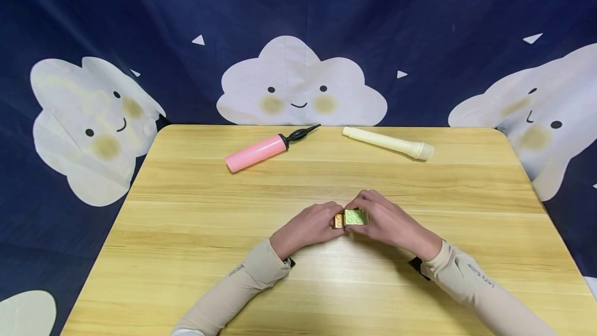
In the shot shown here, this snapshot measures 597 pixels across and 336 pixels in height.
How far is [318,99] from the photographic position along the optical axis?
0.581 metres

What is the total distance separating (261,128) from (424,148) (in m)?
0.444

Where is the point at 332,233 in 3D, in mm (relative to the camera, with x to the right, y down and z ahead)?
(61, 141, 421)

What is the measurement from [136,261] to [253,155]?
364mm

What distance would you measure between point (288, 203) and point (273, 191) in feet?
0.171

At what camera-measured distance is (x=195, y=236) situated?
0.502 metres

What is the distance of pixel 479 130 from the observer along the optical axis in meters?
0.611

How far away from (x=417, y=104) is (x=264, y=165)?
1.452 feet

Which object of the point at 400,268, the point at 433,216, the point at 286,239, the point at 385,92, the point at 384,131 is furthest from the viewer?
the point at 384,131

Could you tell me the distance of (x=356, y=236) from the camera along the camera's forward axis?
0.485m

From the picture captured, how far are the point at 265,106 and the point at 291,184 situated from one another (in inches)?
9.86

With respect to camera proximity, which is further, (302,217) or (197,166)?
(197,166)

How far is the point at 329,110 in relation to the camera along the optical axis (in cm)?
60.6

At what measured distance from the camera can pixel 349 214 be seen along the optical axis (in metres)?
0.424

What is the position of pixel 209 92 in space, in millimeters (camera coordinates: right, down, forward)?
(-231, -210, 554)

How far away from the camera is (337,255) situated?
1.524 feet

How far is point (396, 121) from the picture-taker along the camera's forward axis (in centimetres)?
62.5

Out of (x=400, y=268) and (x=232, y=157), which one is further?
(x=232, y=157)

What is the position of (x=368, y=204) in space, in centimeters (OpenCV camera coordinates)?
(11.7, 7.1, 37.8)

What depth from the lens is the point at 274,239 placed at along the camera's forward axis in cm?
40.1

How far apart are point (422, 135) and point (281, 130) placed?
15.72 inches

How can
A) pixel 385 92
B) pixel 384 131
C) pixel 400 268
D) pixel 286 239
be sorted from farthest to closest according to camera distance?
pixel 384 131 → pixel 385 92 → pixel 400 268 → pixel 286 239
